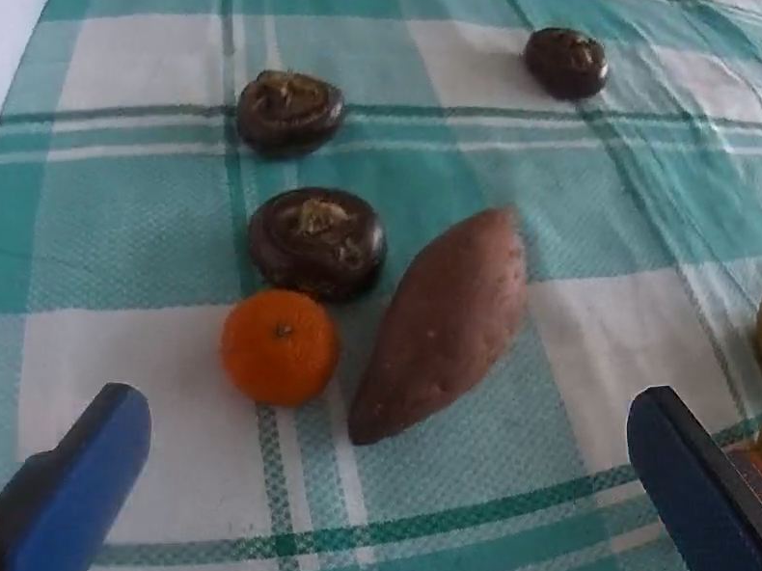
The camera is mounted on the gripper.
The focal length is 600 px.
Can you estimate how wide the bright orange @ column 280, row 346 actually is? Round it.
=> approximately 3 centimeters
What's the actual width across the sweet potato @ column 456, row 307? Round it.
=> approximately 4 centimeters
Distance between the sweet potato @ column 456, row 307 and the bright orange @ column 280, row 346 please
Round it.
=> approximately 5 centimeters
